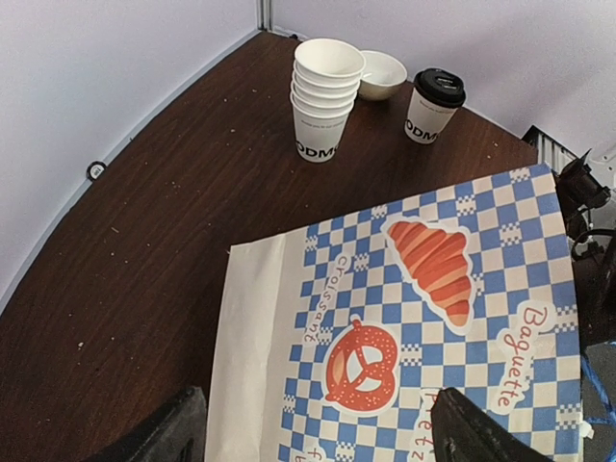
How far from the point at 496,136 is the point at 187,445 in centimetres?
70.5

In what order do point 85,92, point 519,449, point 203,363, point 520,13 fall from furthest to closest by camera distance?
1. point 520,13
2. point 85,92
3. point 203,363
4. point 519,449

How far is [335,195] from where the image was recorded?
476 mm

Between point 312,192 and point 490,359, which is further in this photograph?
point 312,192

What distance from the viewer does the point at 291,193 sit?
1.548ft

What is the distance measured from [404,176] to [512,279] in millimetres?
372

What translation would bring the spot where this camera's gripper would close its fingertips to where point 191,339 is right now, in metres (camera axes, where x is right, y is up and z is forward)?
(-0.157, -0.070, 0.277)

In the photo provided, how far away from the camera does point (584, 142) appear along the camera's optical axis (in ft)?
1.831

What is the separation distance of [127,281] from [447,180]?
0.519 m

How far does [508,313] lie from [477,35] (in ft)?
2.069

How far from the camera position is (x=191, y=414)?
0.278 ft

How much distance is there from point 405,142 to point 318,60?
23.7 centimetres

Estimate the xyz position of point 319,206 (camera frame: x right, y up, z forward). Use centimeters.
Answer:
(0.4, 4.9, 46.6)

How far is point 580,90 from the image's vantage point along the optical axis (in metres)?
0.474

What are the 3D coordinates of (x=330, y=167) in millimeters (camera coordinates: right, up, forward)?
(22, 114, 498)

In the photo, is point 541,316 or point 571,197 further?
point 571,197

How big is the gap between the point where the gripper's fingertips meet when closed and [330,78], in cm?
34.6

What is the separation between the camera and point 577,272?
149 millimetres

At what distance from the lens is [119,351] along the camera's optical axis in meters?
0.351

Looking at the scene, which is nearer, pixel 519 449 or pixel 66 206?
pixel 519 449

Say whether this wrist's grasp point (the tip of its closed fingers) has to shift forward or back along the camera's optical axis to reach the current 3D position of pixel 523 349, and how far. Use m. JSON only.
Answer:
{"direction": "forward", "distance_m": 0.045}

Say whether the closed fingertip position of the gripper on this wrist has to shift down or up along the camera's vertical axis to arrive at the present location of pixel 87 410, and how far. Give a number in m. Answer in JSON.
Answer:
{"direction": "down", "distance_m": 0.169}

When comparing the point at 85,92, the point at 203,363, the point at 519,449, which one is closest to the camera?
the point at 519,449

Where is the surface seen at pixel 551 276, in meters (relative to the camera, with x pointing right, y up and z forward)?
(0.123, -0.019, 0.139)

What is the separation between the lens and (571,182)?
1.359 ft

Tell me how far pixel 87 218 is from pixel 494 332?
545mm

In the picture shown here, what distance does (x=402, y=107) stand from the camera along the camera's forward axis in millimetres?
581
